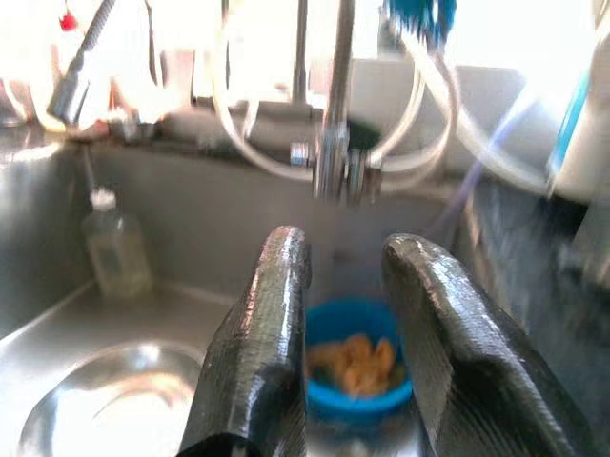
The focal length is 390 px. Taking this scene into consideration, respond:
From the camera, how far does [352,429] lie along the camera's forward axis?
397 millimetres

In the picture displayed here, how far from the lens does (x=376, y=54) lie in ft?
1.38

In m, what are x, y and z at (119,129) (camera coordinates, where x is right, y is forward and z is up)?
(-0.258, 0.523, 0.133)

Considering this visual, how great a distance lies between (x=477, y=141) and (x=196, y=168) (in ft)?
1.13

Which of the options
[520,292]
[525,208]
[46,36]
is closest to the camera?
[520,292]

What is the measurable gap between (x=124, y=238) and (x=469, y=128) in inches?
18.07

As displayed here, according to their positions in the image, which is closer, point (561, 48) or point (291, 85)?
point (561, 48)

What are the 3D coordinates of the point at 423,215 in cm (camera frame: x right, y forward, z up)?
(13.0, 42.4, 1.2)

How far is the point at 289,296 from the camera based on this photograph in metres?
0.07

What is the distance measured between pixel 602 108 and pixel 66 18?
2.006ft

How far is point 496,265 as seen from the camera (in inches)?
10.51

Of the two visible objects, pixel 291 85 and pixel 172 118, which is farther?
pixel 172 118

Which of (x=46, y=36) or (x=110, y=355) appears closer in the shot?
(x=110, y=355)

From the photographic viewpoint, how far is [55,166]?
1.671 ft

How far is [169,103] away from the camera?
557mm

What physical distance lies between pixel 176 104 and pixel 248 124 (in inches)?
7.64

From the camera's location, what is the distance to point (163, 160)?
520 millimetres

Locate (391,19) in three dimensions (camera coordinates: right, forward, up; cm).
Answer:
(6.0, 26.6, 14.6)

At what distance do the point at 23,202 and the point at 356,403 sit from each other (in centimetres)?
46.8

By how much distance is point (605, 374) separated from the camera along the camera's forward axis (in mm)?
180

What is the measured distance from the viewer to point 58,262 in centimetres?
53.5

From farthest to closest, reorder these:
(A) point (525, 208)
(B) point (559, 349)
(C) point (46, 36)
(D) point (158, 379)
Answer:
(C) point (46, 36)
(D) point (158, 379)
(A) point (525, 208)
(B) point (559, 349)

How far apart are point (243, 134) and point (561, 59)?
0.33 metres
